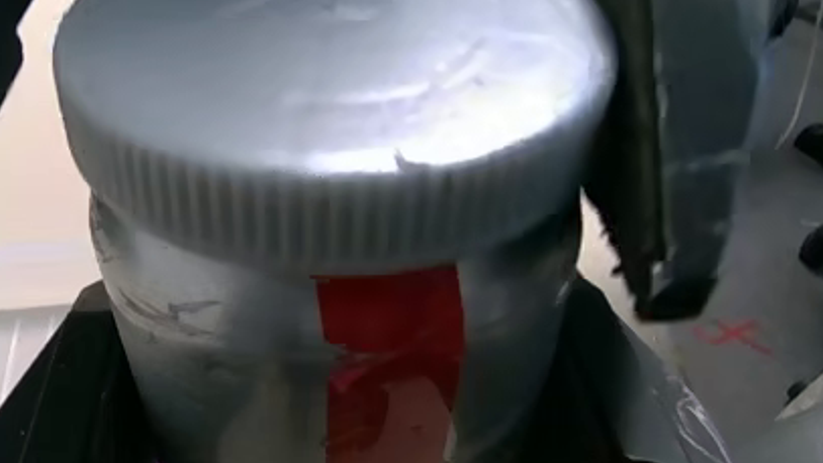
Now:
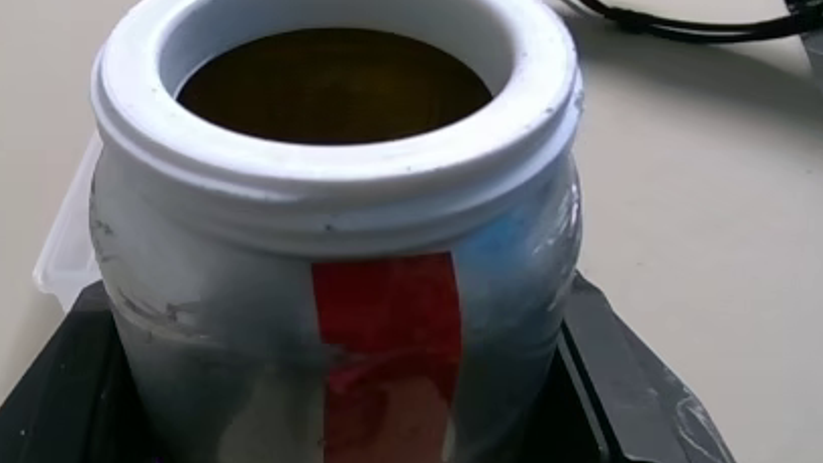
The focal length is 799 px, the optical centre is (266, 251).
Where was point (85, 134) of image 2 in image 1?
out of view
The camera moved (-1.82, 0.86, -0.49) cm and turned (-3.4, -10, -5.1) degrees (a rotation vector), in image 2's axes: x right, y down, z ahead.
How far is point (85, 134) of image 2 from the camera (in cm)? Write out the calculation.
In image 1: out of view, so can't triangulate
Depth by eye ≈ 37.1 cm
